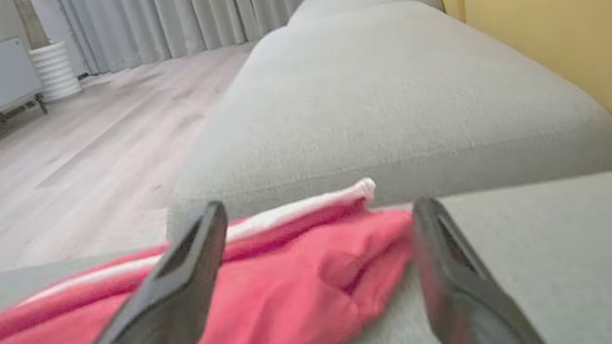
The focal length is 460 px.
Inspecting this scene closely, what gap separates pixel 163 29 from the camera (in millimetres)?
3621

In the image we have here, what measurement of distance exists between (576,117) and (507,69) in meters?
0.15

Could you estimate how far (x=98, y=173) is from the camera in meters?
1.69

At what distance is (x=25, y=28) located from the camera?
121.13 inches

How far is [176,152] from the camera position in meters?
1.70

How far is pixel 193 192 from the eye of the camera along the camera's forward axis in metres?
0.56

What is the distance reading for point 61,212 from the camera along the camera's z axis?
4.750 ft

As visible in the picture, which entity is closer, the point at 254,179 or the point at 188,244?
the point at 188,244

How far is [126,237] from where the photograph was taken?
1.21m

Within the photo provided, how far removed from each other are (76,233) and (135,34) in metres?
2.77

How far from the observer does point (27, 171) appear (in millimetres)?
1926

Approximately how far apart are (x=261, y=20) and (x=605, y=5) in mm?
3207

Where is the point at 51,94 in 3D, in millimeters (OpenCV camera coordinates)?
(-1672, -509, 3051)

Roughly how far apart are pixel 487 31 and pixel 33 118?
2688 mm

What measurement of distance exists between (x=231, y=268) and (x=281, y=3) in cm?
345.7

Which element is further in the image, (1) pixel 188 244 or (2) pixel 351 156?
(2) pixel 351 156

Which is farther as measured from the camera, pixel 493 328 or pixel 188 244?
pixel 188 244

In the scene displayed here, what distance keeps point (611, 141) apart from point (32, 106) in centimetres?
336.8

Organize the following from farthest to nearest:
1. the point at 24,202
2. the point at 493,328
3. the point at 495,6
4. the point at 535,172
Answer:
the point at 24,202 → the point at 495,6 → the point at 535,172 → the point at 493,328

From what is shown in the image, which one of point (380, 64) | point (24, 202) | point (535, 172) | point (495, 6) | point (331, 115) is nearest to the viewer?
point (535, 172)

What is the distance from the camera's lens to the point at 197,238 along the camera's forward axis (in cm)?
9.5

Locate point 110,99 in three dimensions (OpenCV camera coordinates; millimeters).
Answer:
(-1184, -441, 2815)

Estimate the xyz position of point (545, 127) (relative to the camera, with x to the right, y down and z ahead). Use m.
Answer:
(0.263, -0.049, 0.500)
